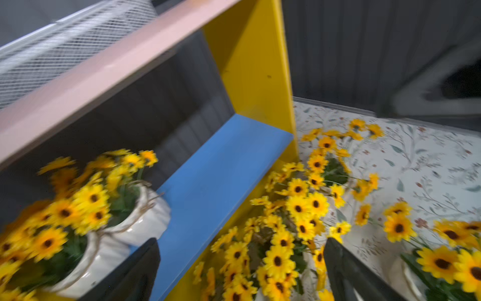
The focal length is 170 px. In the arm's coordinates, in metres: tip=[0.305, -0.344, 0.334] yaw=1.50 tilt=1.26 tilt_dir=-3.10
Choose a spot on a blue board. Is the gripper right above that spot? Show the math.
Blue board: pixel (208, 188)
Where the gripper would land: (286, 291)
Gap right in the picture ~ -0.133 m
Gap up in the picture ~ 0.167 m
Picture right, in the arm's axes = (cos(yaw), sin(yaw)) = (cos(1.50), sin(1.50)) = (0.071, 0.997)
Picture up, in the arm's axes = (-sin(yaw), cos(yaw)) = (-0.997, 0.071)
Move = gap right * picture right + gap up * picture up = -0.133 * (0.071, 0.997) + 0.167 * (-0.997, 0.071) = (-0.176, -0.121) m
New position = tip + move = (0.305, -0.344) + (-0.176, -0.121) = (0.129, -0.465) m
Distance to move = sqrt((-0.176)**2 + (-0.121)**2) = 0.214 m
Lined up (within 0.02 m)? 0.214 >= 0.02, so no
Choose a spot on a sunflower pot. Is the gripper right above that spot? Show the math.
Sunflower pot: pixel (146, 224)
Where the gripper would land: (286, 291)
Gap right in the picture ~ -0.219 m
Gap up in the picture ~ 0.090 m
Picture right, in the arm's axes = (cos(yaw), sin(yaw)) = (cos(1.50), sin(1.50)) = (0.071, 0.997)
Picture up, in the arm's axes = (-sin(yaw), cos(yaw)) = (-0.997, 0.071)
Move = gap right * picture right + gap up * picture up = -0.219 * (0.071, 0.997) + 0.090 * (-0.997, 0.071) = (-0.105, -0.212) m
New position = tip + move = (0.305, -0.344) + (-0.105, -0.212) = (0.200, -0.556) m
Distance to move = sqrt((-0.105)**2 + (-0.212)**2) = 0.237 m
Lined up (within 0.02 m)? 0.237 >= 0.02, so no
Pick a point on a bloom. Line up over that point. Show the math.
Bloom: pixel (398, 226)
Where the gripper would land: (286, 291)
Gap right in the picture ~ 0.161 m
Gap up in the picture ~ 0.061 m
Picture right, in the arm's axes = (cos(yaw), sin(yaw)) = (cos(1.50), sin(1.50)) = (0.071, 0.997)
Picture up, in the arm's axes = (-sin(yaw), cos(yaw)) = (-0.997, 0.071)
Move = gap right * picture right + gap up * picture up = 0.161 * (0.071, 0.997) + 0.061 * (-0.997, 0.071) = (-0.049, 0.165) m
New position = tip + move = (0.305, -0.344) + (-0.049, 0.165) = (0.256, -0.179) m
Distance to move = sqrt((-0.049)**2 + 0.165**2) = 0.172 m
Already lined up (within 0.02 m)? 0.172 >= 0.02, so no
